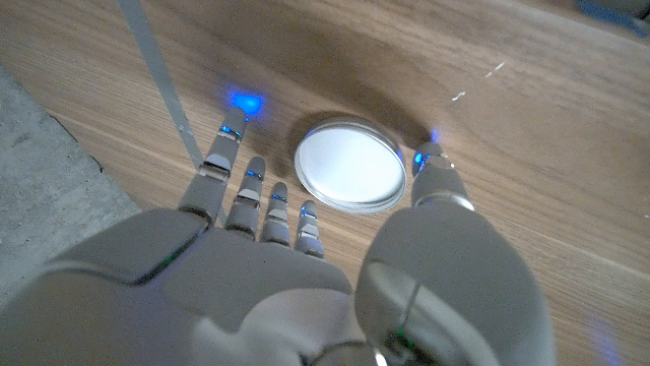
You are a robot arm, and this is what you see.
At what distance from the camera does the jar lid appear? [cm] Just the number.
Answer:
16.2
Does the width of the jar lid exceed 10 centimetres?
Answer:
no
